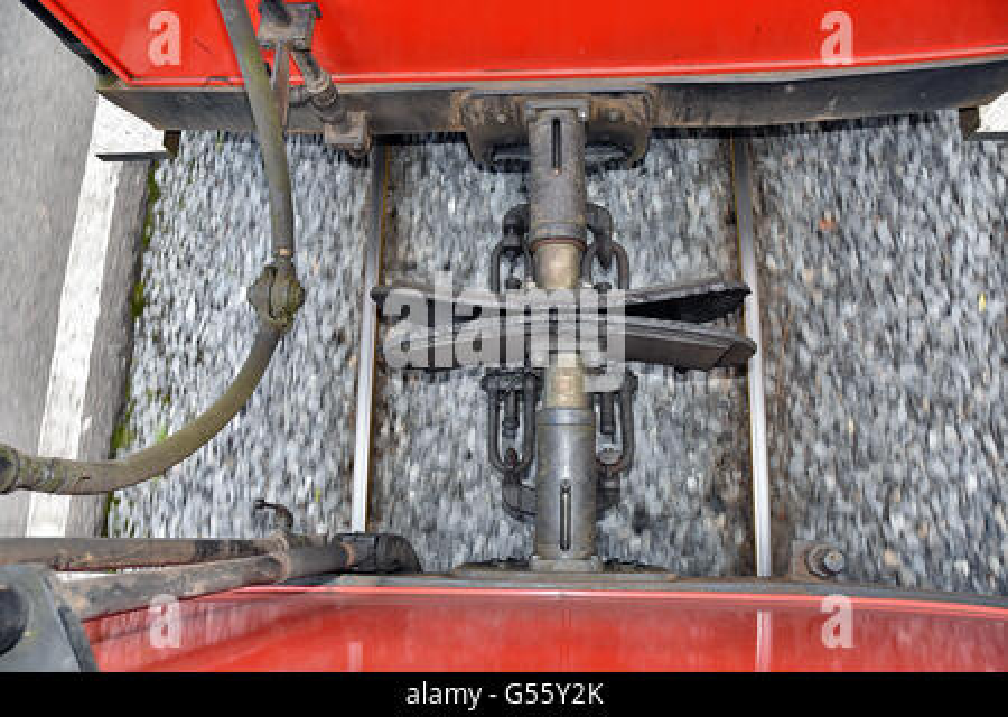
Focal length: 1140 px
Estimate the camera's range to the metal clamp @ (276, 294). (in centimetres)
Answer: 186 cm.
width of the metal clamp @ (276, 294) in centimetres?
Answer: 9 cm.
